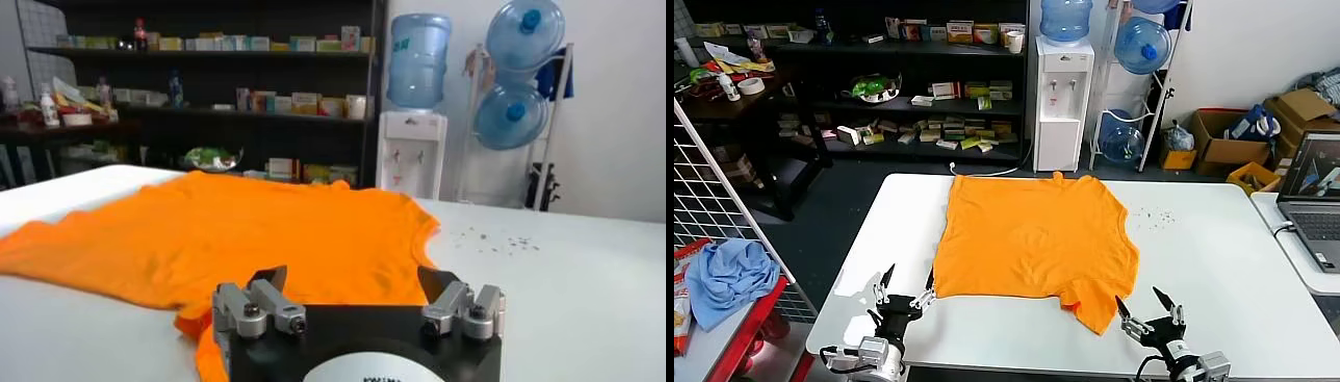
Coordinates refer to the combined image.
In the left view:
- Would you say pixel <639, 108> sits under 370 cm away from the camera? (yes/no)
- yes
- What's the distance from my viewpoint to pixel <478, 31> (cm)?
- about 167.0 cm
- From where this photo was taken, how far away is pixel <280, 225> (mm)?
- about 531 mm
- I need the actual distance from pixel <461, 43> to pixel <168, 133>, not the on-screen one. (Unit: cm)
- about 190.6 cm
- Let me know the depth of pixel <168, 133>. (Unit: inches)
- about 90.8 in
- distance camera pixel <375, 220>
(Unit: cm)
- about 55.8 cm
